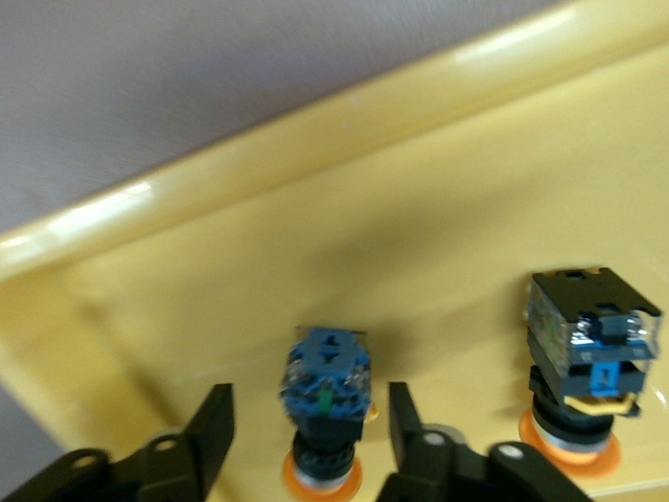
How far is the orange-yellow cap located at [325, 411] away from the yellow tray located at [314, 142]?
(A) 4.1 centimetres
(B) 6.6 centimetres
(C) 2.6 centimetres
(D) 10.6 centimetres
D
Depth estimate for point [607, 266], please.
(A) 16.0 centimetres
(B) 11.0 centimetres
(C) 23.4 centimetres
A
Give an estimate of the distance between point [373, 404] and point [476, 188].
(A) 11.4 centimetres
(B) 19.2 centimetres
A
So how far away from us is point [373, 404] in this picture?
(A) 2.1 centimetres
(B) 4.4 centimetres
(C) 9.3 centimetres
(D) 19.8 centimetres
D
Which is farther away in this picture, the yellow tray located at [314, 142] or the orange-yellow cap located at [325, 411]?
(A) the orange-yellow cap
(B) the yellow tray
A
